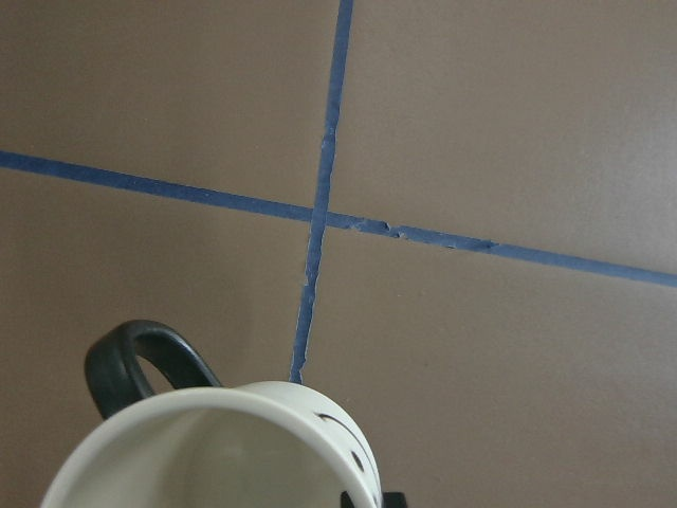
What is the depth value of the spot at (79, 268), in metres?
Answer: About 0.312 metres
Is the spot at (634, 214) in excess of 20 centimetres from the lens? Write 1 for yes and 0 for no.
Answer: 1
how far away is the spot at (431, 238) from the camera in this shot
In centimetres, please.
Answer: About 38.0 centimetres
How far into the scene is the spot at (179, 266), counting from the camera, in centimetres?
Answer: About 32.9 centimetres
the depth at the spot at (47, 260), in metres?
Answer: About 0.306 metres
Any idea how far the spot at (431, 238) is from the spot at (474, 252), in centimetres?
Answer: About 3.7 centimetres
